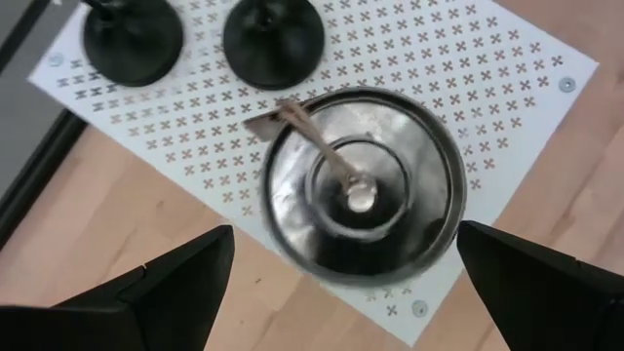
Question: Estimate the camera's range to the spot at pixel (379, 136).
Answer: 12.4 cm

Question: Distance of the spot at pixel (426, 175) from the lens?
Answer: 12.4 cm

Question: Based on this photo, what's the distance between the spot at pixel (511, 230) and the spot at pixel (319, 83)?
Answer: 26.5 cm

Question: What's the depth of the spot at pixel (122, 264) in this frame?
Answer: 35.3 cm

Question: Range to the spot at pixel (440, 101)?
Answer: 21.0 cm

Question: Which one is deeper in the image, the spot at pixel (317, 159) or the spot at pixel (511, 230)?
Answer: the spot at pixel (511, 230)

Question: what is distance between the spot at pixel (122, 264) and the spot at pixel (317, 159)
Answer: 33.4 cm

